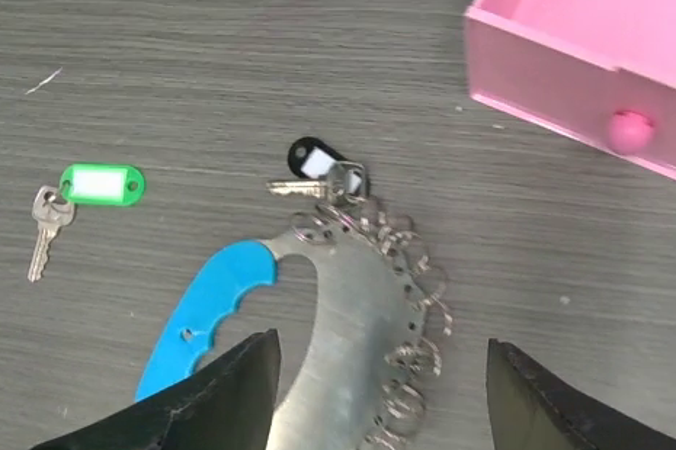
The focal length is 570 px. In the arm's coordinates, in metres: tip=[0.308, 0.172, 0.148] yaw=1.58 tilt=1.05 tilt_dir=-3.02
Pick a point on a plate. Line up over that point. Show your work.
Plate: at (345, 359)
Going straight down, the gripper lands at: (430, 367)
Gap right in the image ≈ -0.041 m
Gap up in the image ≈ 0.003 m
Image right, in the arm's axes = (cos(yaw), sin(yaw)) = (cos(1.58), sin(1.58)) = (-0.009, 1.000)
Image up, in the arm's axes = (-sin(yaw), cos(yaw)) = (-1.000, -0.009)
Move = gap right × image right + gap up × image up = -0.041 × (-0.009, 1.000) + 0.003 × (-1.000, -0.009) = (-0.003, -0.041) m
New position = tip + move = (0.308, 0.172) + (-0.003, -0.041) = (0.305, 0.131) m
Length of the move = √((-0.003)² + (-0.041)²) = 0.041 m
Lined up before moving (within 0.02 m)? 0.041 ≥ 0.02, so no
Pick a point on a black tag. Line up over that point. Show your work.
Black tag: at (317, 167)
Going straight down, the gripper lands at: (430, 367)
Gap right in the image ≈ -0.056 m
Gap up in the image ≈ 0.099 m
Image right, in the arm's axes = (cos(yaw), sin(yaw)) = (cos(1.58), sin(1.58)) = (-0.009, 1.000)
Image up, in the arm's axes = (-sin(yaw), cos(yaw)) = (-1.000, -0.009)
Move = gap right × image right + gap up × image up = -0.056 × (-0.009, 1.000) + 0.099 × (-1.000, -0.009) = (-0.098, -0.057) m
New position = tip + move = (0.308, 0.172) + (-0.098, -0.057) = (0.210, 0.115) m
Length of the move = √((-0.098)² + (-0.057)²) = 0.113 m
Lined up before moving (within 0.02 m)? 0.113 ≥ 0.02, so no
